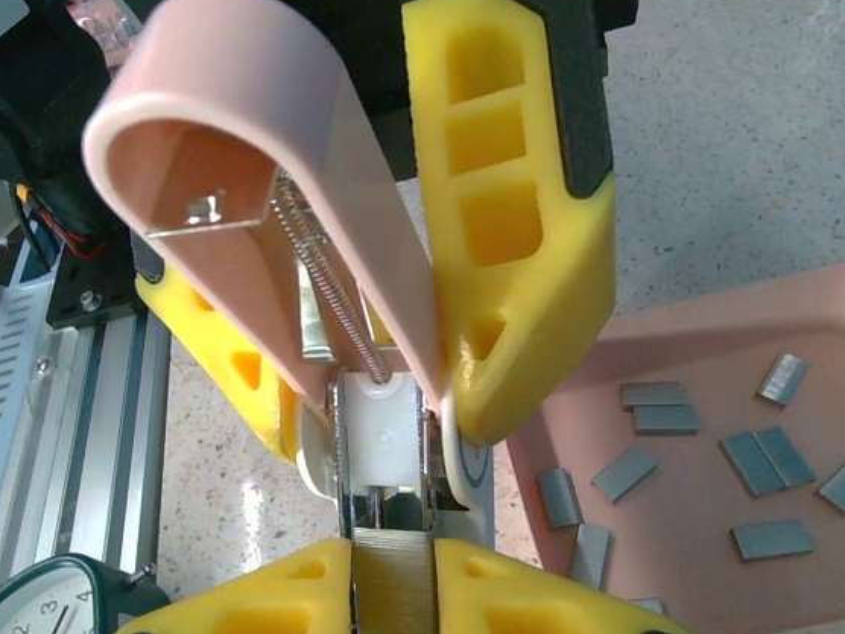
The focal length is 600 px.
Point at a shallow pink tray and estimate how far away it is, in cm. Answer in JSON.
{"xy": [716, 344], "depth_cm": 27.9}
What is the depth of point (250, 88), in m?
0.048
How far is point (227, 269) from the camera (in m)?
0.070
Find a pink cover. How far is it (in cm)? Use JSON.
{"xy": [227, 70], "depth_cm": 4.8}
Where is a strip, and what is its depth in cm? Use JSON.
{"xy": [771, 540], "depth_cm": 23.2}
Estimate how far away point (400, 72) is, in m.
0.123
